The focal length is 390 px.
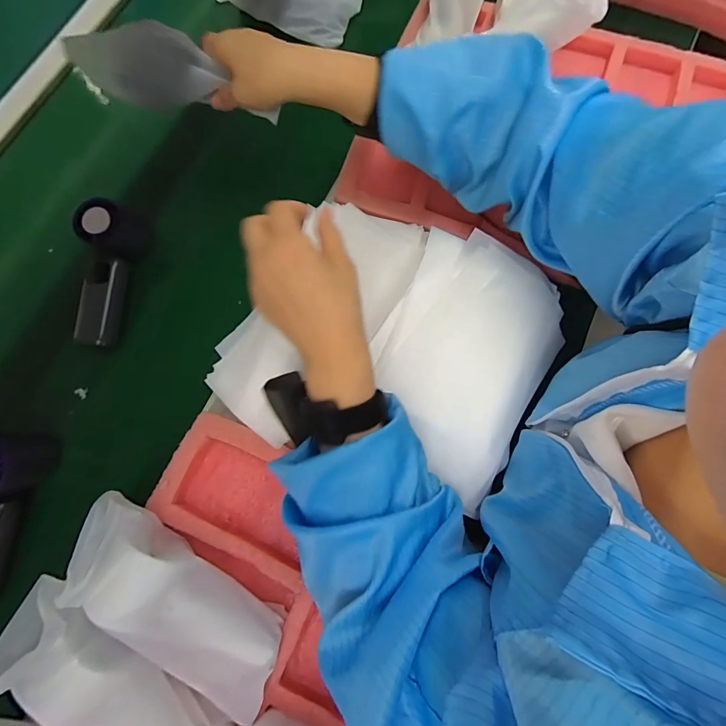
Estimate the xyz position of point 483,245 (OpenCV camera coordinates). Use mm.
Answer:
(123, -119, 379)

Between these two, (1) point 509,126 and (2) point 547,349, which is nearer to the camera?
(1) point 509,126

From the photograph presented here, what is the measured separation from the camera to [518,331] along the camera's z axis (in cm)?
39.8

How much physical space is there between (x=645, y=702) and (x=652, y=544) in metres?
0.06

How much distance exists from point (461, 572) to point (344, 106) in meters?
0.40

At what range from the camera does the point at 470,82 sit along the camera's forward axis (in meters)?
0.30

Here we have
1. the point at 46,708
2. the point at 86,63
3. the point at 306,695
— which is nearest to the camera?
the point at 46,708

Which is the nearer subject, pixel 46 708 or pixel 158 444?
pixel 46 708

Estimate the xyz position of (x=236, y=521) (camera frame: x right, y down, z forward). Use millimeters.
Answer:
(-115, 145, 368)

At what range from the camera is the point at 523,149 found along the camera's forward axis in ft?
0.98

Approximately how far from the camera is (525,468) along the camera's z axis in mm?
310

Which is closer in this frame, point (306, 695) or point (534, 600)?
point (534, 600)

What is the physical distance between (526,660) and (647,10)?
74.6 cm

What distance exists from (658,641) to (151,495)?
1.207 ft

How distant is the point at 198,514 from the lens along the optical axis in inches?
14.31

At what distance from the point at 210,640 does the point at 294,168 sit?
48.8 cm

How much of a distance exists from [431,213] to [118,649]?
0.46m

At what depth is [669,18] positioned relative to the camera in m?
0.48

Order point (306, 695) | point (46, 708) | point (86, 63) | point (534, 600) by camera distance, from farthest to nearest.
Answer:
point (86, 63) → point (306, 695) → point (46, 708) → point (534, 600)

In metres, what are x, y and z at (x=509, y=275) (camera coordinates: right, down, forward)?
(0.153, -0.092, 0.391)

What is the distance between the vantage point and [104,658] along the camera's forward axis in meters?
0.29

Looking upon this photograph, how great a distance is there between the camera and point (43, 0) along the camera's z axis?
61.9cm

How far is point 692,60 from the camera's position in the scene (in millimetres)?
433
